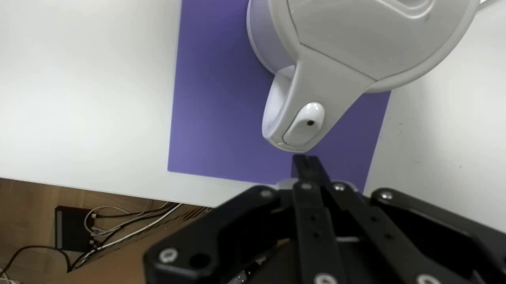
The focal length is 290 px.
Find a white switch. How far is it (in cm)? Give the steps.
Position in the image: (303, 130)
Endpoints: (295, 117), (317, 133)
Span in the image = sqrt((317 - 295)**2 + (133 - 117)**2) = 27 px
Physical span ~ 1.8 cm
Depth = focal length * physical span / span in the image = 290 * 1.8 / 27 = 19.3 cm
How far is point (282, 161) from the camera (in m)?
0.370
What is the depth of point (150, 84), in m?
0.336
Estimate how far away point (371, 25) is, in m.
0.161
